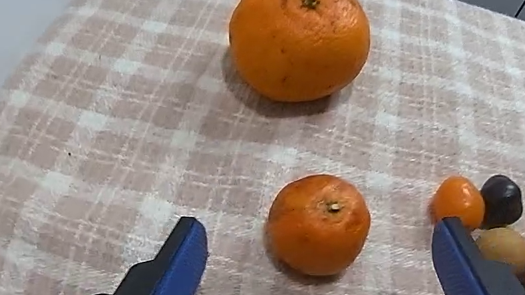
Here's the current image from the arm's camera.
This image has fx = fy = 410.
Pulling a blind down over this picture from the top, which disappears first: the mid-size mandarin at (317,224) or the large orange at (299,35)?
the large orange
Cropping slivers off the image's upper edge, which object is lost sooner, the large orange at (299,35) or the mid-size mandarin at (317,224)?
the large orange
